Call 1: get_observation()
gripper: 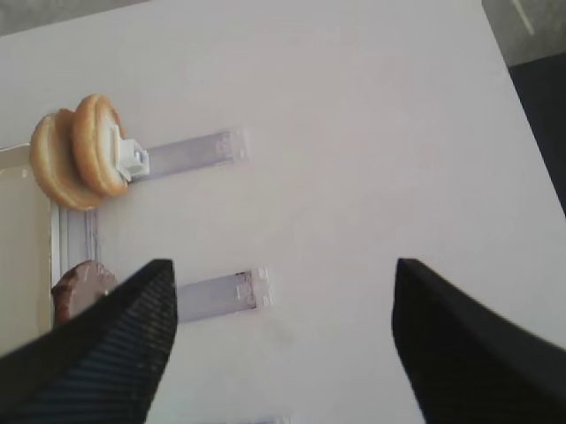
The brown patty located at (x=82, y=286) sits 345mm from the camera.
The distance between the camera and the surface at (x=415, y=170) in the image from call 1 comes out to 416mm.
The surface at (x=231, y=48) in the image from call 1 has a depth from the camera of 477mm.
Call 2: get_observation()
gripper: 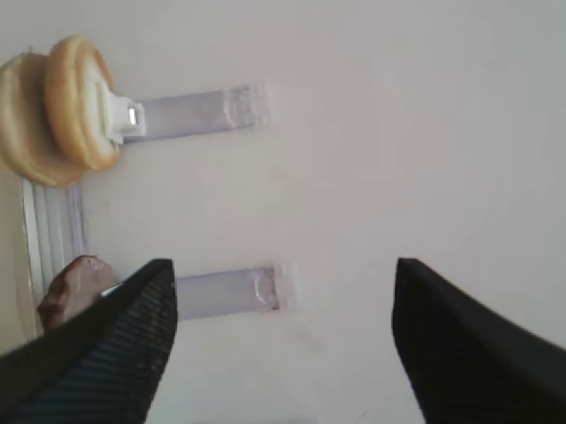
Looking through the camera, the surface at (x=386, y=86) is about 348mm away.
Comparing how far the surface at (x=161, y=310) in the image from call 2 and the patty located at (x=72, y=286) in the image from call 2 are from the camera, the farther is the patty located at (x=72, y=286) in the image from call 2.
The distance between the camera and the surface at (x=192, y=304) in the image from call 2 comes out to 351mm.
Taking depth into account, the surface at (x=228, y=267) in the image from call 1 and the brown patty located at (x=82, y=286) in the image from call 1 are 126mm apart.
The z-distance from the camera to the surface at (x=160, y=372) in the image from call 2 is 111mm.
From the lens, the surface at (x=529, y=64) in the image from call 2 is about 344mm away.
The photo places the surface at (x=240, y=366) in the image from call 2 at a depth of 350mm.
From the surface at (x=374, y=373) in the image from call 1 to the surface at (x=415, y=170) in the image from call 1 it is 189mm.
